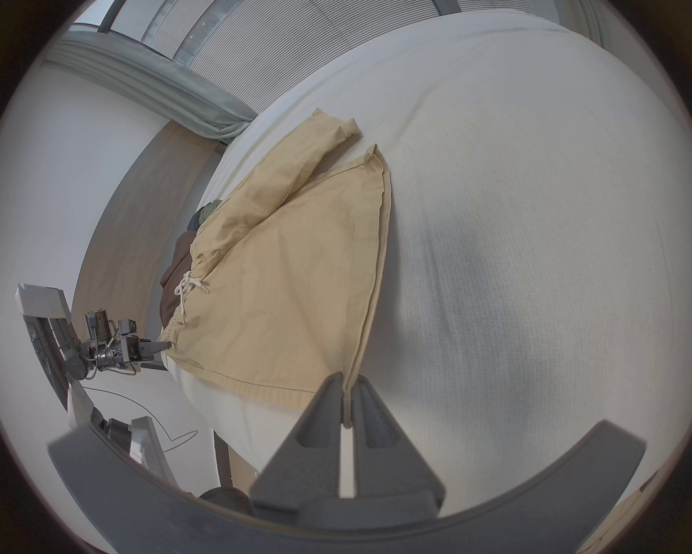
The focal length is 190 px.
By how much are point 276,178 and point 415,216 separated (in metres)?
0.20

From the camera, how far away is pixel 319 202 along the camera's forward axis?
20.7 centimetres

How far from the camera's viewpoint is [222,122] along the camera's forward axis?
832 mm

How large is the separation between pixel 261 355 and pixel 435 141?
11.39 inches

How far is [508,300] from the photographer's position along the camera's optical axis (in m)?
0.09

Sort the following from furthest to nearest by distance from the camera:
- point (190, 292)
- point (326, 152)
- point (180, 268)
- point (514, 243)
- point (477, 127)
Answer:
point (180, 268)
point (190, 292)
point (326, 152)
point (477, 127)
point (514, 243)

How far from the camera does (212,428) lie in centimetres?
23.1

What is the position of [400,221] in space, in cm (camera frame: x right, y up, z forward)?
(4.6, 4.7, 15.0)

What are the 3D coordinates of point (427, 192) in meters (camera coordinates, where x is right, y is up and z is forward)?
(0.070, 0.072, 0.143)

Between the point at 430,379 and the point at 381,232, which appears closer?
the point at 430,379

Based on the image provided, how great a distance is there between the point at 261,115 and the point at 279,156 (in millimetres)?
921

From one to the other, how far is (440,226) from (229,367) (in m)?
0.29

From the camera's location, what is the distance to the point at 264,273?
22.4cm

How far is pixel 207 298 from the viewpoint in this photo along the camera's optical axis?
0.974 ft

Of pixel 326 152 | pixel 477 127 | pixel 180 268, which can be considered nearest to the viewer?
pixel 477 127

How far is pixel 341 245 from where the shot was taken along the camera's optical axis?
0.17 m

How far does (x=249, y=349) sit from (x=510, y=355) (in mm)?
243

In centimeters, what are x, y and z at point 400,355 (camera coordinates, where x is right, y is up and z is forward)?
(3.9, -5.4, 12.2)

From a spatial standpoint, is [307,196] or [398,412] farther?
[307,196]

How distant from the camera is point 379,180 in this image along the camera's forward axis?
0.546ft

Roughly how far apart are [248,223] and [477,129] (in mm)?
328

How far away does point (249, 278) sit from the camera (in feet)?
0.79

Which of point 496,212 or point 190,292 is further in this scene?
point 190,292
